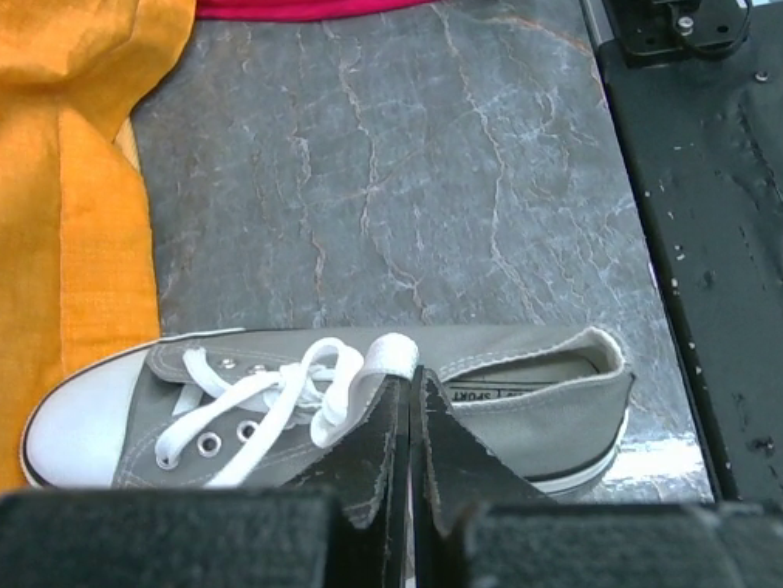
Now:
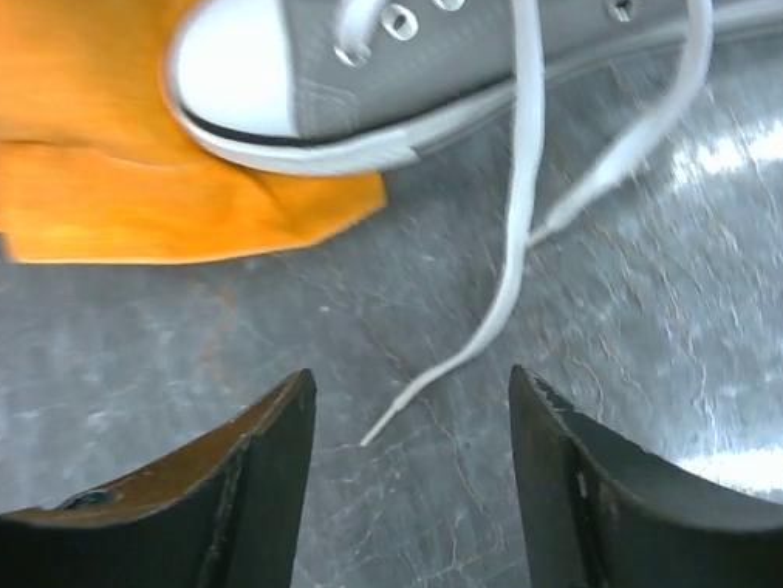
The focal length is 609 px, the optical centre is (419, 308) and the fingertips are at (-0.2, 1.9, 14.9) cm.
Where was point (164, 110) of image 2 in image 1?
[12, 457]
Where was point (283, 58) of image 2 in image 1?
[116, 446]
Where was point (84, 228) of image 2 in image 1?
out of view
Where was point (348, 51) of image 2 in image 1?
[163, 457]
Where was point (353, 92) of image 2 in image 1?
[158, 485]
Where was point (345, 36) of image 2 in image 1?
[160, 448]
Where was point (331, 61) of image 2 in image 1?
[150, 459]
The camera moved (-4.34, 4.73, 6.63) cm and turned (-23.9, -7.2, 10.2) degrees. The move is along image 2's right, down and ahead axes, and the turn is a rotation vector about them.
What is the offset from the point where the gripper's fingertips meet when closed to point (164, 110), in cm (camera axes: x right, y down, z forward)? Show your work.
Same point in image 1: (12, 457)
Lens distortion: small
Corrected for the turn = (12, 457) rotated by (23.9, 7.2, -10.2) degrees = (133, 256)
Parallax in y = 256 − 110 = 146 px
Pixels from centre = 256 − 308 = -52 px
Depth = (focal length × move down − pixels from centre × move ahead) ÷ parallax = (609 × 4.73 − (-52) × 6.63) ÷ 146 = (2880.57 − (-344.76)) ÷ 146 = 3225.33 ÷ 146 = 22.1 cm
Right of the camera = (x − centre x) × depth ÷ focal length = (164 − 419) × 22.1 ÷ 609 = -9.3 cm
Down from the camera = (y − centre y) × depth ÷ focal length = (110 − 308) × 22.1 ÷ 609 = -7.2 cm
From the fingertips = (right, down, depth) − fingertips = (-9.3, -7.2, 22.1) − (-0.2, 1.9, 14.9) = (-9.1, -9.1, 7.2) cm
Between the fingers? no
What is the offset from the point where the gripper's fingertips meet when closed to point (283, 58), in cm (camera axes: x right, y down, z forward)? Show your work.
Same point in image 1: (116, 446)
Lens distortion: small
Corrected for the turn = (116, 446) rotated by (23.9, 7.2, -10.2) degrees = (217, 231)
Parallax in y = 231 − 58 = 173 px
Pixels from centre = 231 − 308 = -77 px
Depth = (focal length × move down − pixels from centre × move ahead) ÷ parallax = (609 × 4.73 − (-77) × 6.63) ÷ 173 = (2880.57 − (-510.51)) ÷ 173 = 3391.08 ÷ 173 = 19.6 cm
Right of the camera = (x − centre x) × depth ÷ focal length = (283 − 419) × 19.6 ÷ 609 = -4.4 cm
Down from the camera = (y − centre y) × depth ÷ focal length = (58 − 308) × 19.6 ÷ 609 = -8.0 cm
From the fingertips = (right, down, depth) − fingertips = (-4.4, -8.0, 19.6) − (-0.2, 1.9, 14.9) = (-4.2, -9.9, 4.7) cm
Between the fingers? no
